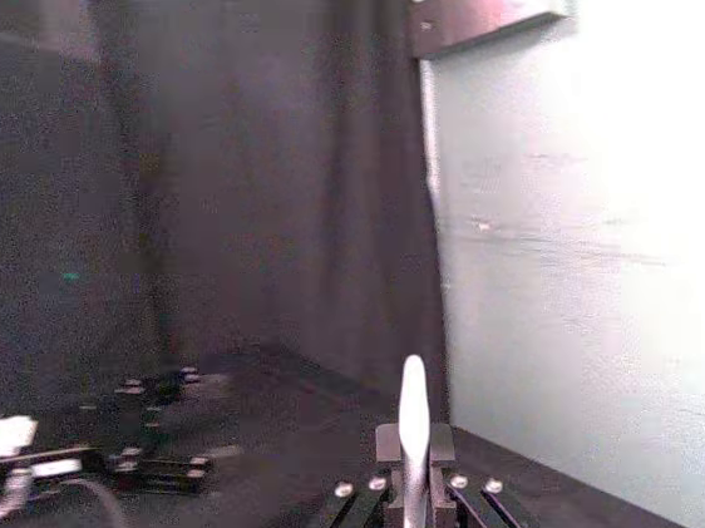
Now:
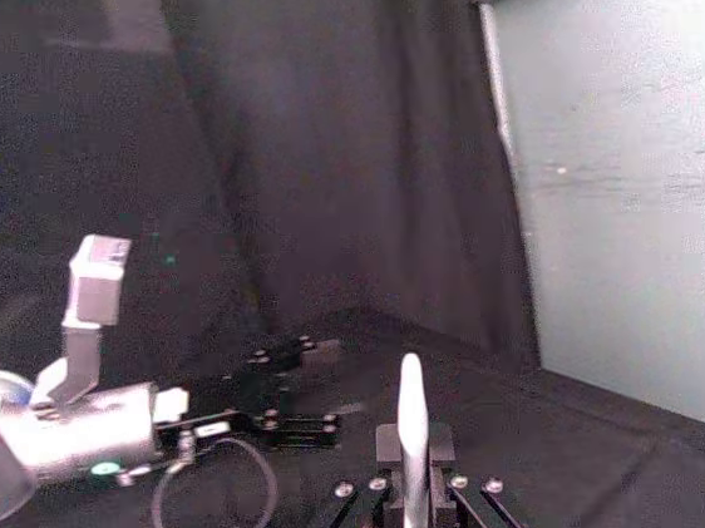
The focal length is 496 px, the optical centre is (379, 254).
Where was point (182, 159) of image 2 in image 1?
[92, 169]
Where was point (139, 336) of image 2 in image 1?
[12, 357]
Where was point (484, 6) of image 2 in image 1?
[425, 62]
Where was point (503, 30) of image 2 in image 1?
[441, 87]
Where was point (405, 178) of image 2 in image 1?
[332, 218]
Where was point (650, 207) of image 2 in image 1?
[563, 271]
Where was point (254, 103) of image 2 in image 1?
[180, 122]
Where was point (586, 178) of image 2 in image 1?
[506, 237]
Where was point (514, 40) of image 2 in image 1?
[450, 98]
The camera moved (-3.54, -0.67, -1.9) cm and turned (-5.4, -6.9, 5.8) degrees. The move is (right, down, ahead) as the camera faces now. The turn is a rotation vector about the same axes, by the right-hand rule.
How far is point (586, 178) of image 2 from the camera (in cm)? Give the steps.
Match in image 1: (506, 237)
Lens distortion: small
With the camera's turn undone = (506, 237) rotated by (5.4, 6.9, -5.8) degrees = (568, 172)
Parallax in x = 568 − 586 = -18 px
Pixels from centre = 568 − 379 = 189 px
Depth = (focal length × move right − pixels from centre × move ahead) / parallax = (496 × (-3.54) − 189 × (-1.9)) / (-18) = (-1755.84 − (-359.1)) / (-18) = -1396.74 / (-18) = 77.6 cm
